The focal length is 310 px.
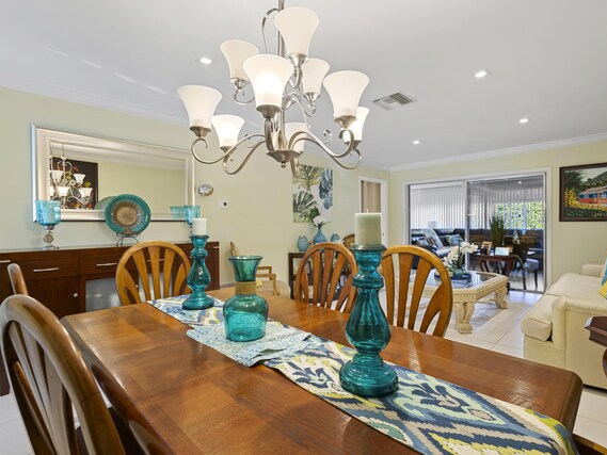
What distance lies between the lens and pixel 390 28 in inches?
75.7

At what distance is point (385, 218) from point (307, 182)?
2.42m

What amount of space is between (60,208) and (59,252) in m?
0.46

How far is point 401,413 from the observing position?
2.28ft

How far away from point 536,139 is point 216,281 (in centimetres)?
481

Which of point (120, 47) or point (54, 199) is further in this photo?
point (54, 199)

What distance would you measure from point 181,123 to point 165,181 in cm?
69

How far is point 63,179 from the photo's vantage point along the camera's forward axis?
2.74 metres

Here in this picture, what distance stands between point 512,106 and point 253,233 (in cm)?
325

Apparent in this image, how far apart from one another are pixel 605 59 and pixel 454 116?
1.36 m

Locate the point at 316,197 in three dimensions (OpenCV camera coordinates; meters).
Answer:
(0.21, -0.48, 5.05)

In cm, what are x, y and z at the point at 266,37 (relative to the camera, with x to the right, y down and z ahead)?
(-24, -122, 202)

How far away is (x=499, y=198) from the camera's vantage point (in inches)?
213

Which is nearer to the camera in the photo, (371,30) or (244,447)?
(244,447)

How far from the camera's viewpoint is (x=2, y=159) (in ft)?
8.20

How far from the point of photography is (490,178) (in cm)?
541

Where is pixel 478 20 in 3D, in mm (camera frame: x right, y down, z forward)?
(1040, -1231, 1861)

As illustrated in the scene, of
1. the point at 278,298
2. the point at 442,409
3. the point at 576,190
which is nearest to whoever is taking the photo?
the point at 442,409

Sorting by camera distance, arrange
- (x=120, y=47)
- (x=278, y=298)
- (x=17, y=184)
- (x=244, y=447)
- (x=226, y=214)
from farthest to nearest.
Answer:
(x=226, y=214) → (x=17, y=184) → (x=120, y=47) → (x=278, y=298) → (x=244, y=447)

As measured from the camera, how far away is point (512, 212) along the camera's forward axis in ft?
17.3

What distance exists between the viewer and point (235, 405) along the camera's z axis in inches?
28.6

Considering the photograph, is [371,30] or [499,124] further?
[499,124]

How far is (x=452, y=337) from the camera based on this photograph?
3157mm
